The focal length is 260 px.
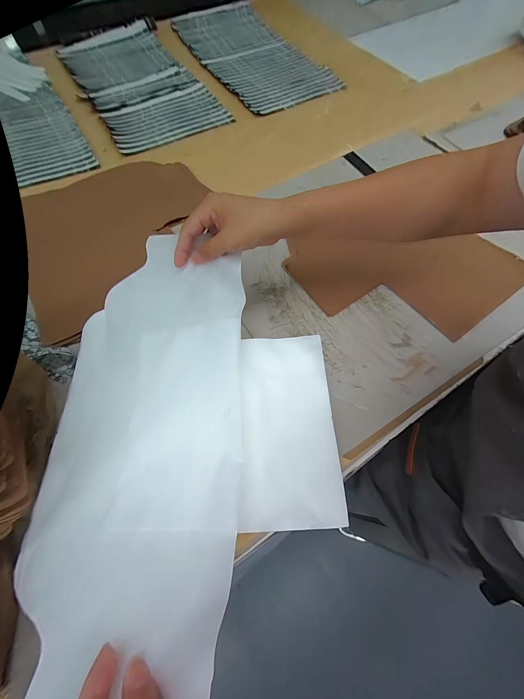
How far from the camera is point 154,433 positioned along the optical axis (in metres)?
0.28

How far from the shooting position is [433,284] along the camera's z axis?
41.0 centimetres

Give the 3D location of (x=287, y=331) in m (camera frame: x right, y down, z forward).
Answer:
(0.036, -0.026, 0.377)

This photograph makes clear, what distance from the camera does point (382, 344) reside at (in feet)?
1.19

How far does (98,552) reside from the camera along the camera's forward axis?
0.22 meters

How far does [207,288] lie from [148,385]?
132mm

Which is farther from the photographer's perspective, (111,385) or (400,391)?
(400,391)

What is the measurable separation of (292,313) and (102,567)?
1.108 ft

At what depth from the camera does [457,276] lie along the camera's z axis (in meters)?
0.40

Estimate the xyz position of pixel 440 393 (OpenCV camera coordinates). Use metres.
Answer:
(0.227, 0.055, 0.334)

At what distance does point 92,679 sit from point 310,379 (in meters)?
0.28

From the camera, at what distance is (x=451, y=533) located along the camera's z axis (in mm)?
321

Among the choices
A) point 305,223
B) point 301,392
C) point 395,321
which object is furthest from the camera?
point 395,321

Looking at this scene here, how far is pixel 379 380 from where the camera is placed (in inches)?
13.41

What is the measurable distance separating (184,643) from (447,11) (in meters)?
1.47

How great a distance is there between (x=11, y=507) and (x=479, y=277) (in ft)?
1.97

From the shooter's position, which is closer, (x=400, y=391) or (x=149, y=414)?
(x=149, y=414)

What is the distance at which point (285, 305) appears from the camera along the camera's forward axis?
0.40 meters

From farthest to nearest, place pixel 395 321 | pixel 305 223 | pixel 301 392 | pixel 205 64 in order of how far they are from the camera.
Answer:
pixel 205 64 → pixel 395 321 → pixel 301 392 → pixel 305 223

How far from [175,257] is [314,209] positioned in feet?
0.53

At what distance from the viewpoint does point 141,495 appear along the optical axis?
251mm

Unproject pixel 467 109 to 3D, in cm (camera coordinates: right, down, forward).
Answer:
(47.6, -55.7, 61.1)

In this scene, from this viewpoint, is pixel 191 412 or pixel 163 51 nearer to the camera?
pixel 191 412
